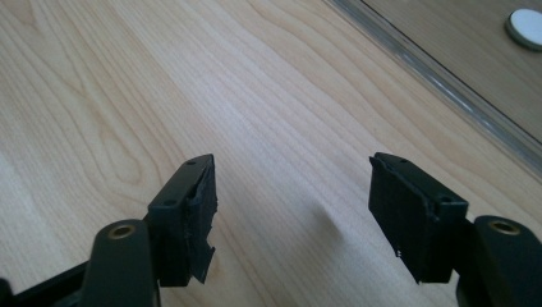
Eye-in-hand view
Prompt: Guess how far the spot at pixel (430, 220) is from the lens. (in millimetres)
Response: About 67 millimetres.

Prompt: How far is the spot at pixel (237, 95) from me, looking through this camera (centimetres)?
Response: 14.3 centimetres.

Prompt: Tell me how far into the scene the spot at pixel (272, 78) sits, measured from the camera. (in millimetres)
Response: 151 millimetres.

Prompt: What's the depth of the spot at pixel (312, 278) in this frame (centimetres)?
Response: About 11.1 centimetres.

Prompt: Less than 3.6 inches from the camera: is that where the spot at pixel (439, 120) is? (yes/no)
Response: no

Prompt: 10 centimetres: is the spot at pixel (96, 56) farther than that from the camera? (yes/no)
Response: yes

